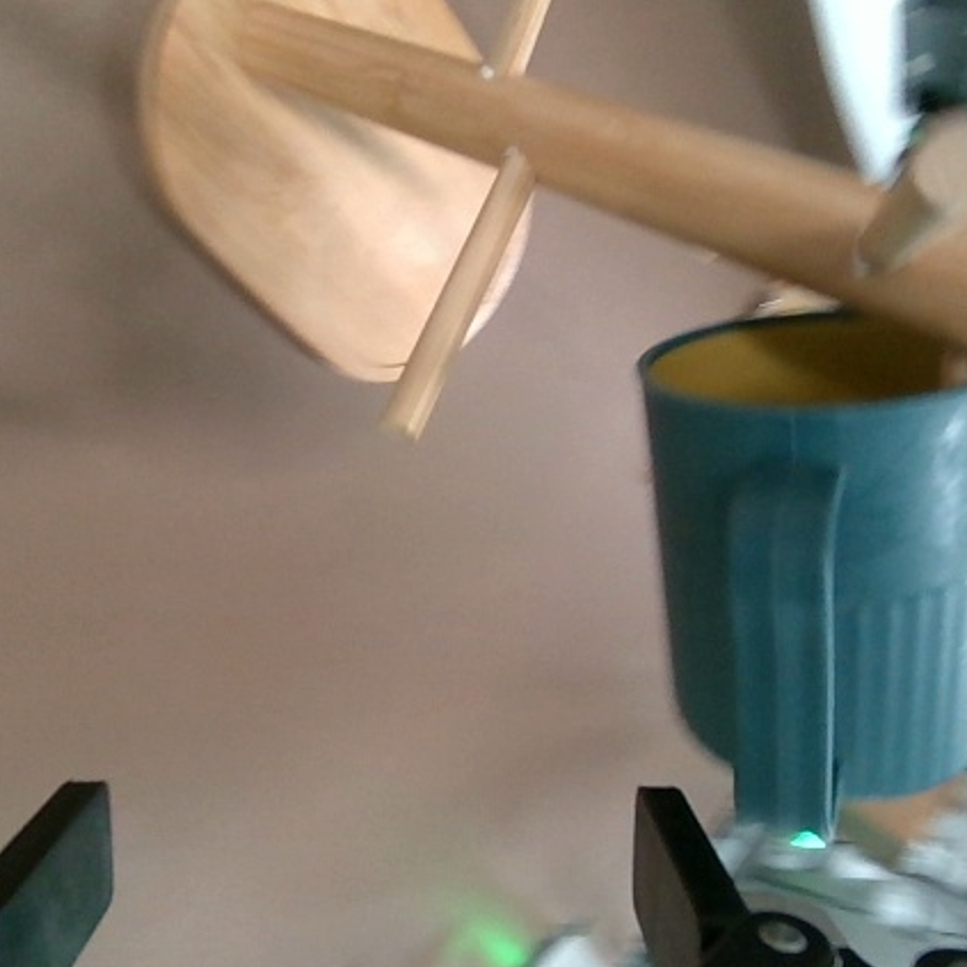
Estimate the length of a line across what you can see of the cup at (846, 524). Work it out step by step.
Physical size ≈ 10.1 cm
Edges: (824, 314), (876, 796)
Size in pixels = √((876 - 824)² + (796 - 314)²) = 485 px
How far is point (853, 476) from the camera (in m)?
0.155
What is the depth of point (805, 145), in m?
0.617
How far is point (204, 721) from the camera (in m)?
0.465
